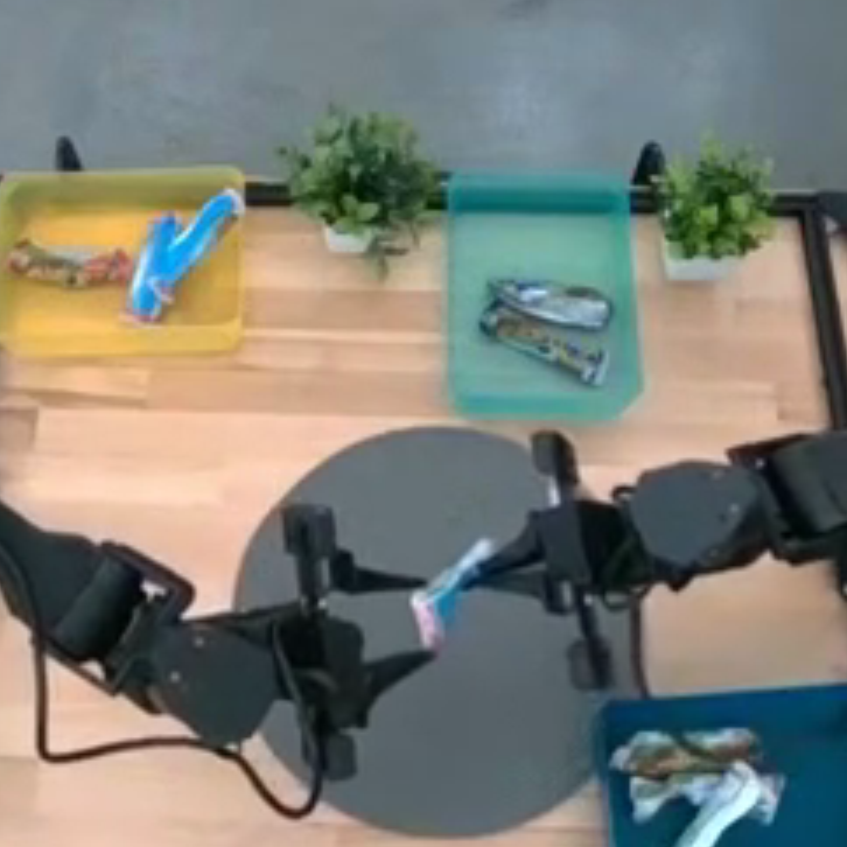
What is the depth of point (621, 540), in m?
0.750
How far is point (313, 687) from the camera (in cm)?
68.4
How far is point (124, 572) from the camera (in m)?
0.689
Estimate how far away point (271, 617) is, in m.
0.731
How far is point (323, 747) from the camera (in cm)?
73.5
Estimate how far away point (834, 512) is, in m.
0.712
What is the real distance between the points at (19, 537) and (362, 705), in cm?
24.9
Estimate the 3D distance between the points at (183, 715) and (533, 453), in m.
0.314
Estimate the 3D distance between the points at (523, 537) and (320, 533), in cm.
15.8
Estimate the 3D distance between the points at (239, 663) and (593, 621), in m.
0.267
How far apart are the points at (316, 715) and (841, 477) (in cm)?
37.9
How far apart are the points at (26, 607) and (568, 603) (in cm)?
36.2
